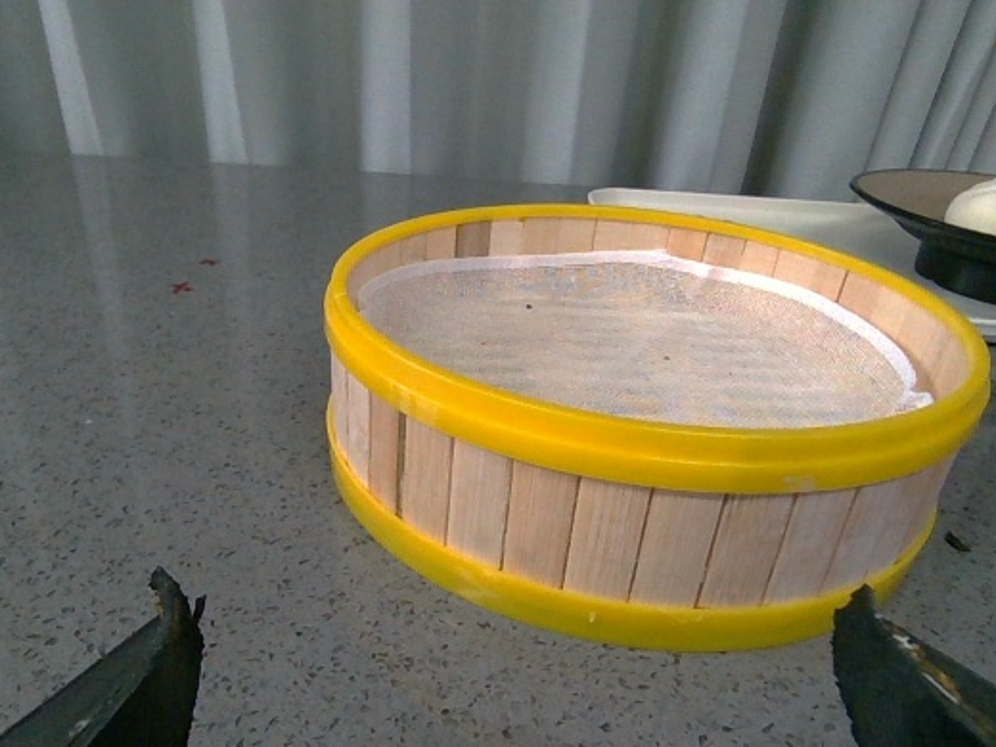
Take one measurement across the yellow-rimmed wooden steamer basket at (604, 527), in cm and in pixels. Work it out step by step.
Real size ~ 17.9 cm
Edge pixels: (331, 389), (949, 466)
Apparent size = sqrt((949 - 331)**2 + (466 - 389)**2) = 623 px
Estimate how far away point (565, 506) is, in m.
0.193
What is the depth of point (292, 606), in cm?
21.8
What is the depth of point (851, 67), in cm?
64.0
